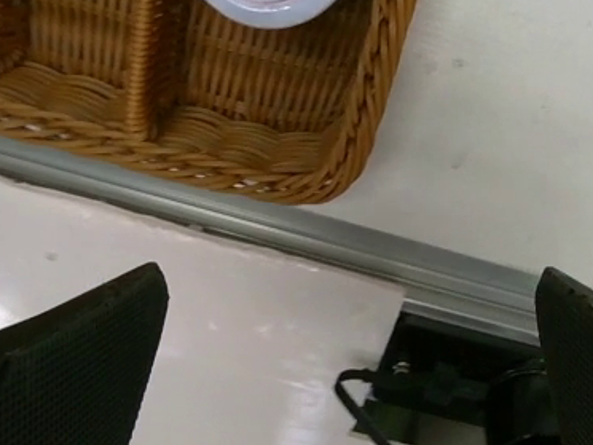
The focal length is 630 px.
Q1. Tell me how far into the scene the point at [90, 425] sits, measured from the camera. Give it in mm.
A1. 117 millimeters

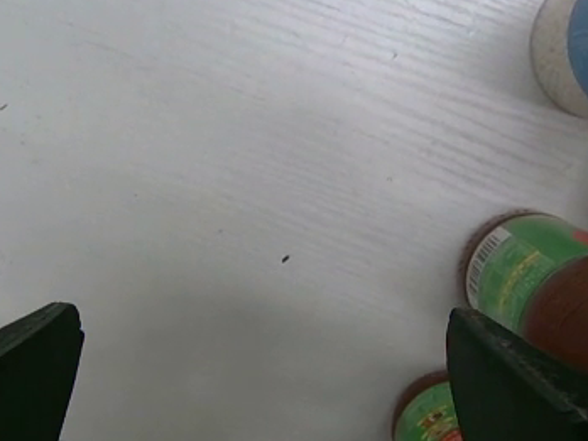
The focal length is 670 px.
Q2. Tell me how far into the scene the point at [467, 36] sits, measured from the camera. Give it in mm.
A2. 270 millimeters

